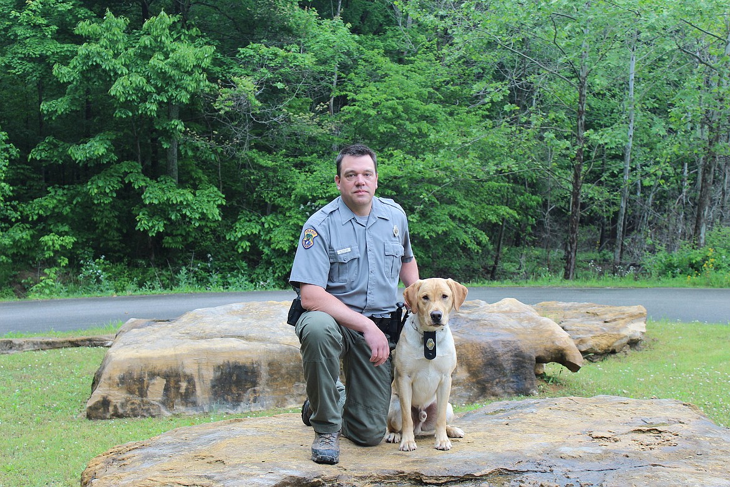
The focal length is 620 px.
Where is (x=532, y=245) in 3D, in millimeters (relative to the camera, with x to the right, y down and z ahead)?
(7132, 93, 26281)

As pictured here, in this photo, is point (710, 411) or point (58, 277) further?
point (58, 277)

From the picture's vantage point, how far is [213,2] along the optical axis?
19.6 metres

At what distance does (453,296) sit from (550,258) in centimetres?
2098

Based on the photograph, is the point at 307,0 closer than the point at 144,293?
No

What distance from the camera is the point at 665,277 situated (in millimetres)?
17250

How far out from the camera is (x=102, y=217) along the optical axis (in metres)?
18.0

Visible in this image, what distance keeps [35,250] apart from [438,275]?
480 inches

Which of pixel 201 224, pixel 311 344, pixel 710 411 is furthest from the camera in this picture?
pixel 201 224

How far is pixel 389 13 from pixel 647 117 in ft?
35.1

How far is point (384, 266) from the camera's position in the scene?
4117 millimetres

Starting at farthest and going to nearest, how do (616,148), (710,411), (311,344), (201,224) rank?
(616,148) > (201,224) > (710,411) > (311,344)

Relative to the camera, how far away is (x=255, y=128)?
64.0 feet

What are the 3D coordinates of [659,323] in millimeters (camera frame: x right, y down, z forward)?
(5130, 1387, 10766)

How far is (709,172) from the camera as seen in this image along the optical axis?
18109 mm

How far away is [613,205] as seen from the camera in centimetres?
2367

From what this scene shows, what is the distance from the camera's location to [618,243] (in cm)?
1981

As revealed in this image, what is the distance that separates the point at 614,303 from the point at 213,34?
1446 centimetres

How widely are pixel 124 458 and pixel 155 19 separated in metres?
14.1

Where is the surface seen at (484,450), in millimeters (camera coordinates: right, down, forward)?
(733, 1269, 3787)

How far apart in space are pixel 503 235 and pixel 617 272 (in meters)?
5.51

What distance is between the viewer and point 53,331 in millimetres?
10484
